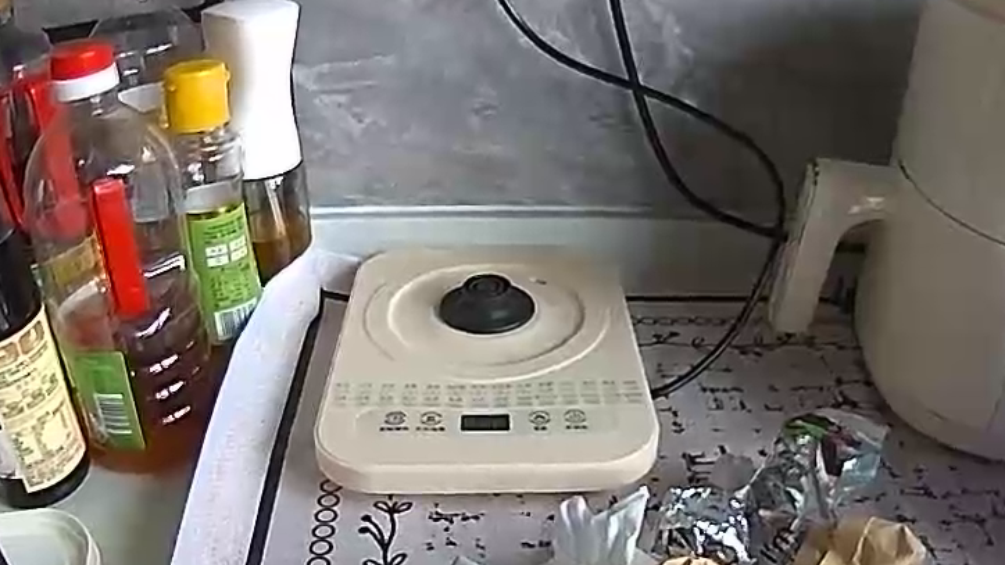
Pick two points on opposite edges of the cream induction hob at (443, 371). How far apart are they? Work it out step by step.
Actual size: about 16.9 cm
Opposite edges: (331, 371), (643, 371)
Apparent size = 643 - 331 = 312 px
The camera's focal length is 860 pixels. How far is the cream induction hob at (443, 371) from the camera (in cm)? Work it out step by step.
Depth = focal length * actual size / apparent size = 860 * 16.9 / 312 = 46.6 cm
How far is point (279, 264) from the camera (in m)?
0.489
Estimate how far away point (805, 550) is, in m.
0.346
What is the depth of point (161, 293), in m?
0.373
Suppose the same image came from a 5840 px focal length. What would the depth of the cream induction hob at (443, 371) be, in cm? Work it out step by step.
Depth = focal length * actual size / apparent size = 5840 * 16.9 / 312 = 316.3 cm
